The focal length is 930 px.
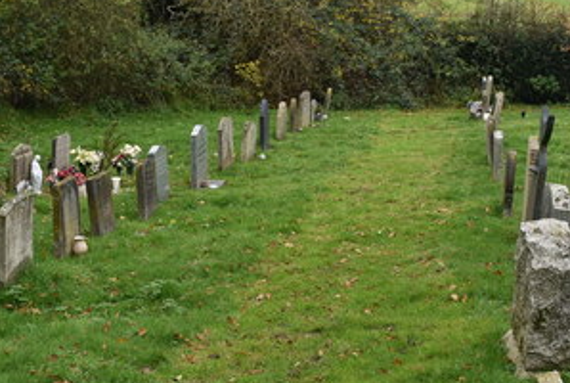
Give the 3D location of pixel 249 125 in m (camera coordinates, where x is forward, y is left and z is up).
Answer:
(17.70, 0.65, 1.25)

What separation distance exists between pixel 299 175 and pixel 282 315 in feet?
24.2

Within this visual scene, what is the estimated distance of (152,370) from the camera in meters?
7.70

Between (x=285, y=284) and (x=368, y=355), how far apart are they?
235 cm

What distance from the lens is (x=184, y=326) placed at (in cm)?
867

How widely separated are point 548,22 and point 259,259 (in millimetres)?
22003

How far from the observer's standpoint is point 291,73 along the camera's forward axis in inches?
1016

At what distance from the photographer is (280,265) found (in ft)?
35.5

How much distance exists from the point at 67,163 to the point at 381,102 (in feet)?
46.1

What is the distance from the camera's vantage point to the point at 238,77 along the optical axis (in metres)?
26.2

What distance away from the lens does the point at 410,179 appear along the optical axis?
15.8m

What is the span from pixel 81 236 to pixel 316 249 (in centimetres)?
277

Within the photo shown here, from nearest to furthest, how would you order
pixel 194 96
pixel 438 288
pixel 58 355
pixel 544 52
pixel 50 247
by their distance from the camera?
pixel 58 355, pixel 438 288, pixel 50 247, pixel 194 96, pixel 544 52

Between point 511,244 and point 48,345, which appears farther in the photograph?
point 511,244

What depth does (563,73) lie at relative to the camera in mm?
29796

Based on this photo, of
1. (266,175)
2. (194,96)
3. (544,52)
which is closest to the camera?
(266,175)

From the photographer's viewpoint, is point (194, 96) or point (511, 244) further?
point (194, 96)

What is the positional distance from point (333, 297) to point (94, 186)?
359 centimetres

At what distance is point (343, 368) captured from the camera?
24.9 ft

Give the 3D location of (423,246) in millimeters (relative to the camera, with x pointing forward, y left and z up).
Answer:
(11260, -1700, -670)

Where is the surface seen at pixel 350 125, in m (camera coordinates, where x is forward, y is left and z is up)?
(23.07, -1.66, 1.65)

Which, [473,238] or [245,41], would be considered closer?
[473,238]

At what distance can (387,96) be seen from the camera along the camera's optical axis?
2758 cm
